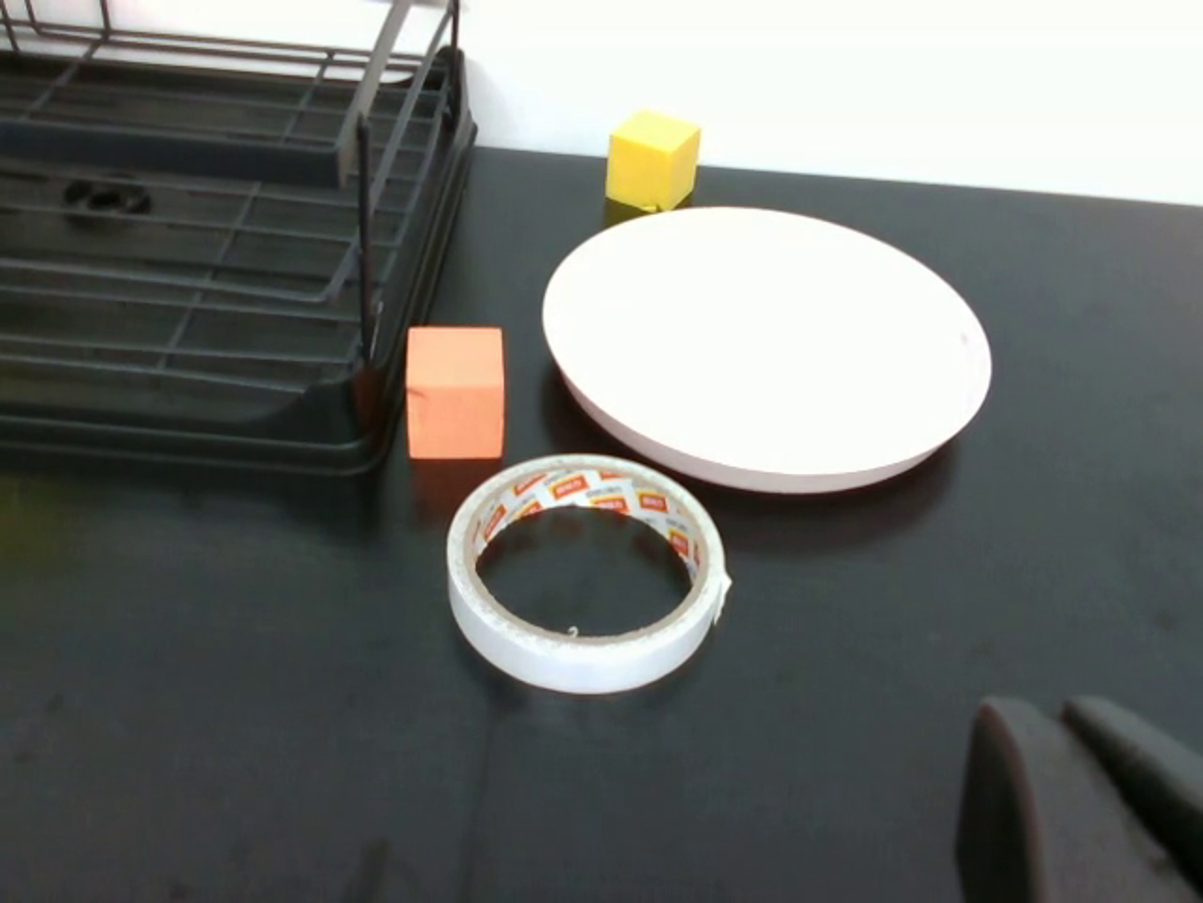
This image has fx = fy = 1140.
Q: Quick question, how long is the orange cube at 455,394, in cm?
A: 5.2 cm
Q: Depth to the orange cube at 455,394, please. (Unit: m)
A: 0.423 m
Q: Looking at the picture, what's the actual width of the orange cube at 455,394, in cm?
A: 3.6 cm
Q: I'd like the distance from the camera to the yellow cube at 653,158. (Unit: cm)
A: 59.2 cm
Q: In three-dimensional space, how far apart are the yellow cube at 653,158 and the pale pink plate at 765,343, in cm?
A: 13.4 cm
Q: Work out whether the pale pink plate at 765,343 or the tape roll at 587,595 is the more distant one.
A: the pale pink plate
